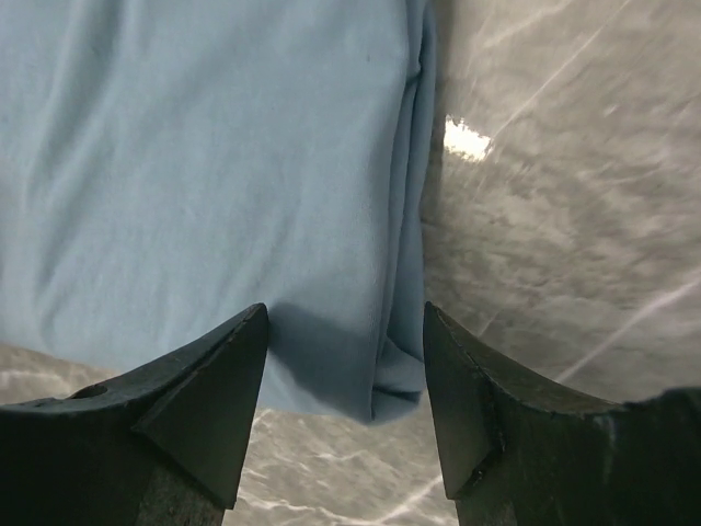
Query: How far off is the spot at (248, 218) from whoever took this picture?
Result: about 17.2 centimetres
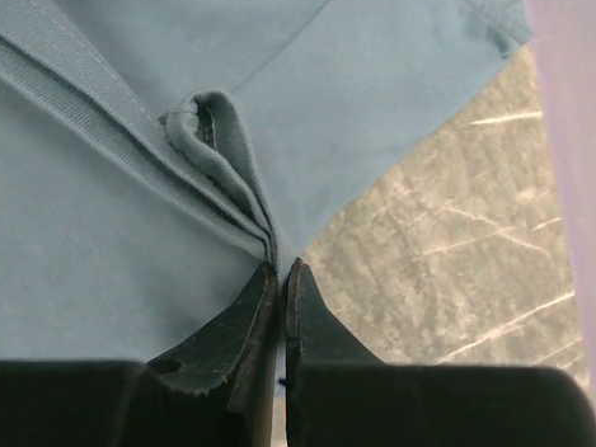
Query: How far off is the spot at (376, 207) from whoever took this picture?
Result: about 27.5 centimetres
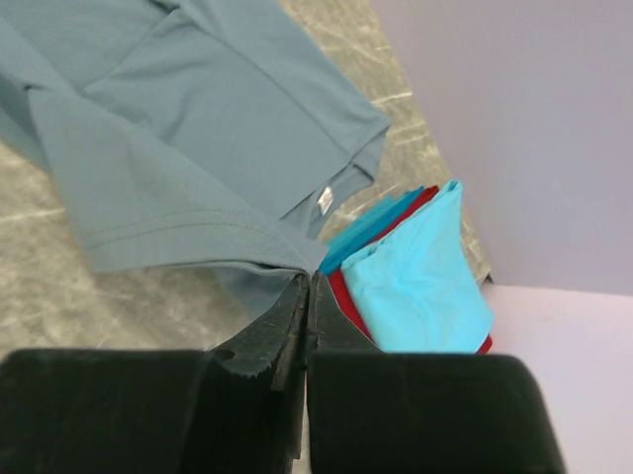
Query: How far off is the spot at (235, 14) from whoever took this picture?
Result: about 38.5 centimetres
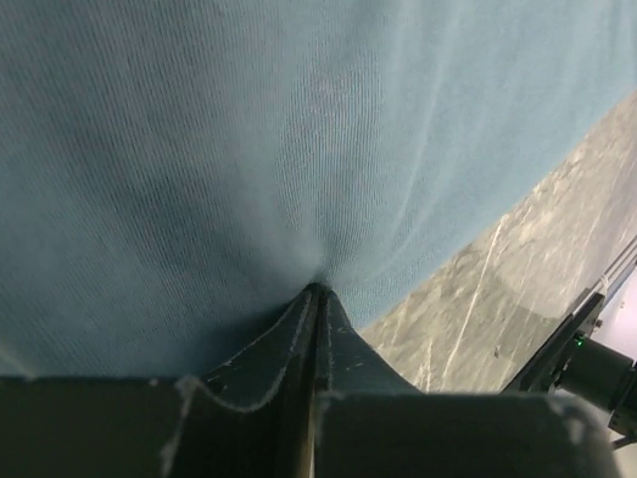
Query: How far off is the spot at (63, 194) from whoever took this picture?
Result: about 8.8 centimetres
